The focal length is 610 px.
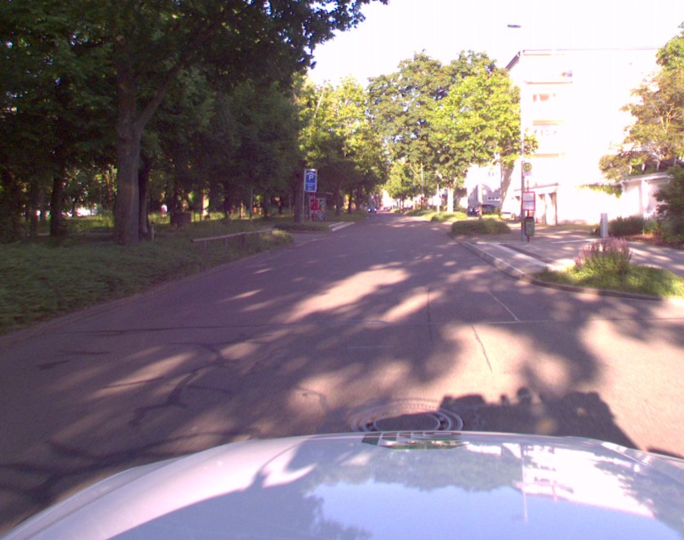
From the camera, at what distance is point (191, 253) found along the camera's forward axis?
607 inches

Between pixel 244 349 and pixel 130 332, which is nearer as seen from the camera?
pixel 244 349

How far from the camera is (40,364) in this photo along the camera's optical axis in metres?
6.66

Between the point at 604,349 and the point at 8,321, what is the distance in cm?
707

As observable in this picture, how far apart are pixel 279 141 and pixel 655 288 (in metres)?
17.5

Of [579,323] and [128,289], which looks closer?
[579,323]

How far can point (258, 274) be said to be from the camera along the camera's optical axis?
1451 cm

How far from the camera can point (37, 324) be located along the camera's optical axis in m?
8.74

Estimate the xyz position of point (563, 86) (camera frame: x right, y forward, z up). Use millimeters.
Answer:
(20270, 51778, 16408)

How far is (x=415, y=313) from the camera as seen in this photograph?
8.58 m

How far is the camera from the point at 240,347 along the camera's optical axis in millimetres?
6818

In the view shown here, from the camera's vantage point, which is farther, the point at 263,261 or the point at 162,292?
the point at 263,261

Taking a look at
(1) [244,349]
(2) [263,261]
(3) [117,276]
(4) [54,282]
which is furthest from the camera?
(2) [263,261]

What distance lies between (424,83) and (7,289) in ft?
146

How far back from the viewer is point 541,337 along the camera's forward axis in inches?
270

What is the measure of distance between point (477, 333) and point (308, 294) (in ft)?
13.0

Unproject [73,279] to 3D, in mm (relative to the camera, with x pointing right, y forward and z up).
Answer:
(-4071, 9898, -92)

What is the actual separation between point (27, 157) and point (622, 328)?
16334 mm

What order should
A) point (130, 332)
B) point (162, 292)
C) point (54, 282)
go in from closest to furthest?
point (130, 332) < point (54, 282) < point (162, 292)

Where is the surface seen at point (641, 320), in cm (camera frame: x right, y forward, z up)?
(387, 755, -65)

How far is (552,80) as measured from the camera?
51.0 metres

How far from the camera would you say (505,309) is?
863 centimetres

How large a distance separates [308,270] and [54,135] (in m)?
8.95
